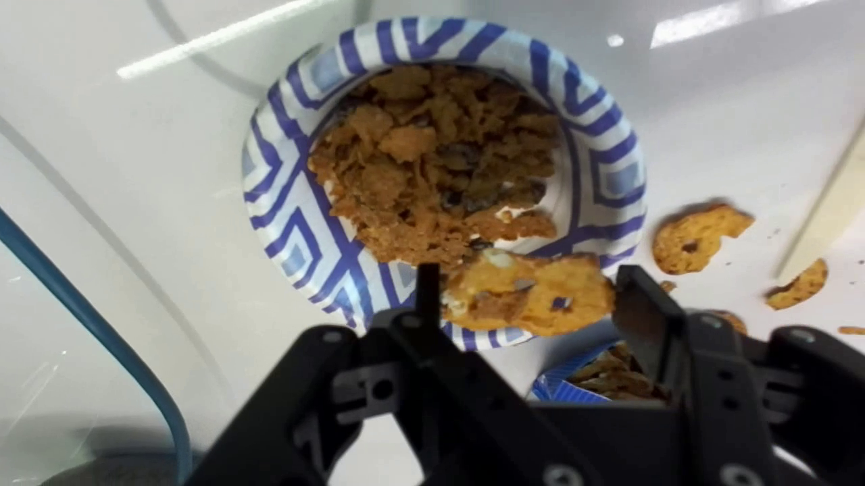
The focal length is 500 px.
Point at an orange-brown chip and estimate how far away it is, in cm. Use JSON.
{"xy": [567, 291], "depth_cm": 15.5}
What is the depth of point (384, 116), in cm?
17.7
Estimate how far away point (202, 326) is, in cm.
31.8
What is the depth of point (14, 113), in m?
0.225
